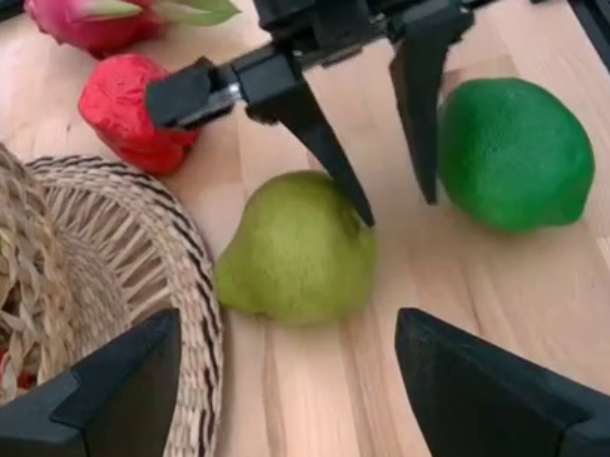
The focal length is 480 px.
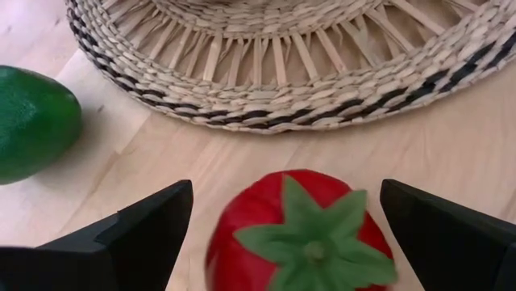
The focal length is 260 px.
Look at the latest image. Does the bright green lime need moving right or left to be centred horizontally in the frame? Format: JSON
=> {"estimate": "right"}
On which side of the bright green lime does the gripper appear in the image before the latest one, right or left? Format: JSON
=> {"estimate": "left"}
